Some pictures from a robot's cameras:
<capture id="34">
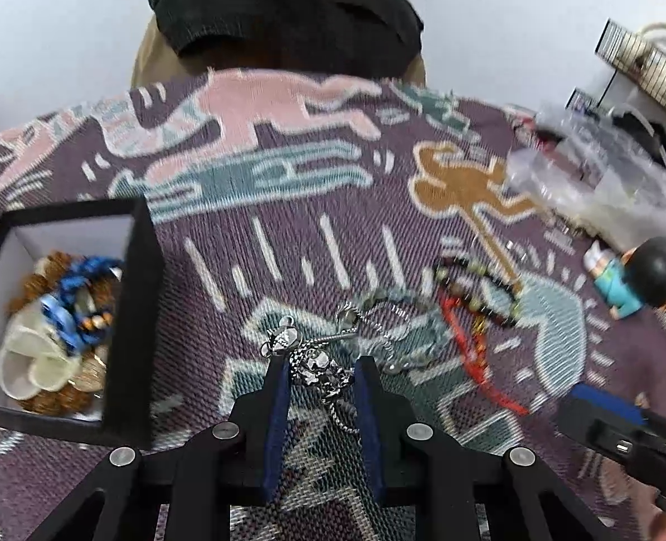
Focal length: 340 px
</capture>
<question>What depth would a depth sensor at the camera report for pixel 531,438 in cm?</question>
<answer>17.0 cm</answer>
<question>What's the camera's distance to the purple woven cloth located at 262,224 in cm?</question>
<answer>23.2 cm</answer>
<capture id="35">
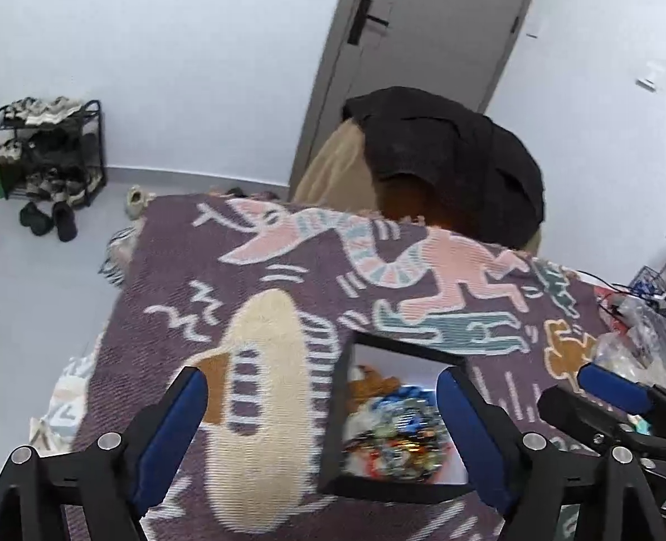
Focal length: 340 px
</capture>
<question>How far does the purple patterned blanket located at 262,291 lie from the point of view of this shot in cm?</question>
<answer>33.7 cm</answer>
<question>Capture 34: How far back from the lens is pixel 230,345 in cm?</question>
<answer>17.6 cm</answer>
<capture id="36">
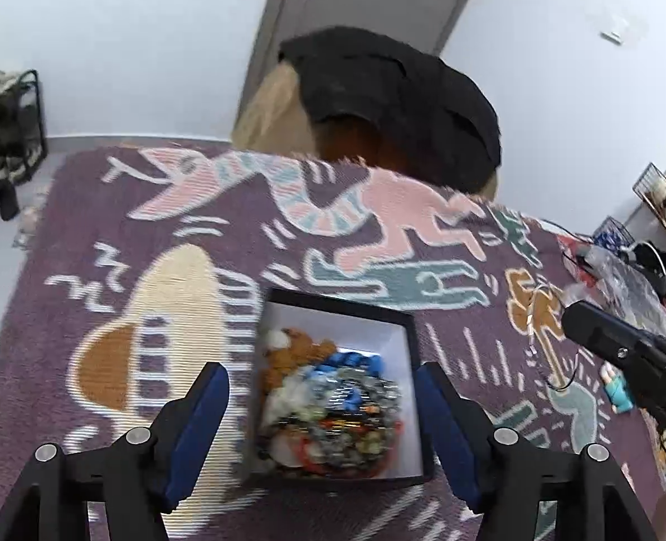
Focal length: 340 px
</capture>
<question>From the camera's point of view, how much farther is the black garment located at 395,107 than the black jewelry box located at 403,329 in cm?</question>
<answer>32.6 cm</answer>
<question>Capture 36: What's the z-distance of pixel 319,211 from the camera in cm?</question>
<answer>37.1 cm</answer>
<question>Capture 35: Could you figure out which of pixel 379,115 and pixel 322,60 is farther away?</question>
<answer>Pixel 322,60</answer>
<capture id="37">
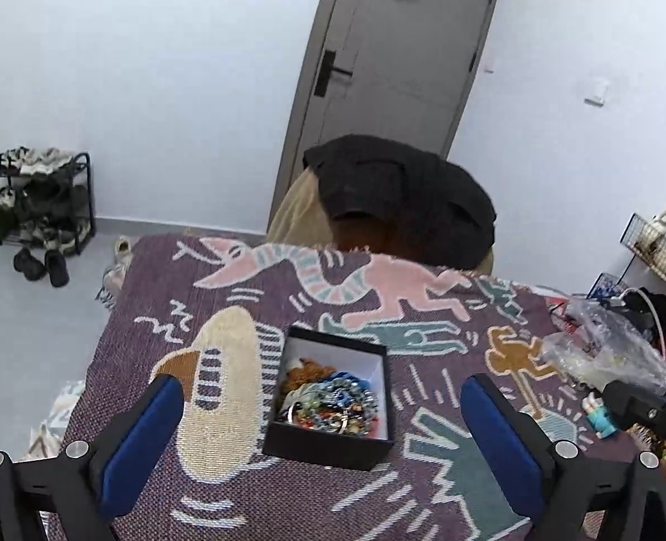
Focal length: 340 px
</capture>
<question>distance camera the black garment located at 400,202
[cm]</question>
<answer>73.9 cm</answer>
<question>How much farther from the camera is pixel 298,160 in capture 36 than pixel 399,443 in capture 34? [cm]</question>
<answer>30.4 cm</answer>
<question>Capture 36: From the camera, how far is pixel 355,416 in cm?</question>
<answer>20.1 cm</answer>
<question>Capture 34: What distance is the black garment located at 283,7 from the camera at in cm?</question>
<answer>43.4 cm</answer>
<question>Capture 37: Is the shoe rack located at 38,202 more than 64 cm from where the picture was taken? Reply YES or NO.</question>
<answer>YES</answer>
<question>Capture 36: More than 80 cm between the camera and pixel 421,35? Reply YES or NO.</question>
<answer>YES</answer>
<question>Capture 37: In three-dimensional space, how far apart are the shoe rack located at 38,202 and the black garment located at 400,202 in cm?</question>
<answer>169.3 cm</answer>
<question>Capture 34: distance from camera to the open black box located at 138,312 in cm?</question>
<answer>14.0 cm</answer>
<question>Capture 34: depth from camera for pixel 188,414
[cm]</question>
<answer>14.9 cm</answer>
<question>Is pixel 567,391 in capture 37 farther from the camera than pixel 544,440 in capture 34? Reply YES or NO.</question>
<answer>YES</answer>
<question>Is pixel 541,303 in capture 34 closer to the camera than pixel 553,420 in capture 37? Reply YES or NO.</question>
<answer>YES</answer>
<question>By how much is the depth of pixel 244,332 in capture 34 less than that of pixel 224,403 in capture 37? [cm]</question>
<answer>11.8 cm</answer>
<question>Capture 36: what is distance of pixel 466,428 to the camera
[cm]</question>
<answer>8.0 cm</answer>
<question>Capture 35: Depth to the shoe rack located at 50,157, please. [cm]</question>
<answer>114.0 cm</answer>
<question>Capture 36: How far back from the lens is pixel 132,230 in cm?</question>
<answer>26.7 cm</answer>
